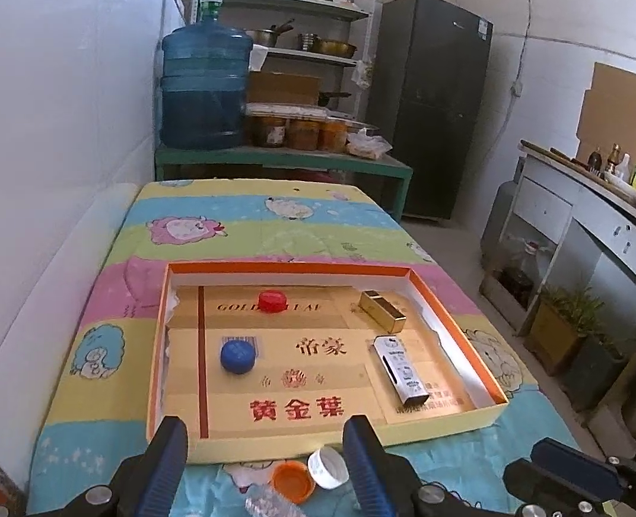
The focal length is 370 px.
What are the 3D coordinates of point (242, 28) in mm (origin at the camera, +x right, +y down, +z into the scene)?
(-407, -1497, 1964)

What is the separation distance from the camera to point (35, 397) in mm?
209

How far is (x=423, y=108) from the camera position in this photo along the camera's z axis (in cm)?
201.0

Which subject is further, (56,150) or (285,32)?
(285,32)

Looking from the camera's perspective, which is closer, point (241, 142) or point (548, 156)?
point (241, 142)

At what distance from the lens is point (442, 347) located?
1.264 feet

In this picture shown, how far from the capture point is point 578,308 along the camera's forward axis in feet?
3.911

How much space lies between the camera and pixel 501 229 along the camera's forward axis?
5.487 feet

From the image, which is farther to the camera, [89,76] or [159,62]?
[159,62]

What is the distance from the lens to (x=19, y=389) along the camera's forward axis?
0.613ft

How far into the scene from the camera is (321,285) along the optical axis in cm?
44.5

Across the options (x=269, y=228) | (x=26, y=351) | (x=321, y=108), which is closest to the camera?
(x=26, y=351)

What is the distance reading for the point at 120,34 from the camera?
456 millimetres

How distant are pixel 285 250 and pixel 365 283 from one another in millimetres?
130

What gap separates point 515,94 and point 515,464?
8.039 ft

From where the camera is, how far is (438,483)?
23.1 centimetres

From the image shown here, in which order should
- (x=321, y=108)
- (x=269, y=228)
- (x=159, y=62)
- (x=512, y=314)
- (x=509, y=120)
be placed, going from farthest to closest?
(x=509, y=120) > (x=512, y=314) > (x=321, y=108) > (x=159, y=62) > (x=269, y=228)

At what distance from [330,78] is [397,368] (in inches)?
90.84

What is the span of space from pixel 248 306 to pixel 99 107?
34.7cm

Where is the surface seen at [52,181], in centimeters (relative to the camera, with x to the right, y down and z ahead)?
(-24.5, -8.7, 27.6)

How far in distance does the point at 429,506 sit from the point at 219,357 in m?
0.259

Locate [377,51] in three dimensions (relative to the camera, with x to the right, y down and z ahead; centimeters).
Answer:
(41.1, -133.7, 204.6)

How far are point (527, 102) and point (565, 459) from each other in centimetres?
237.2
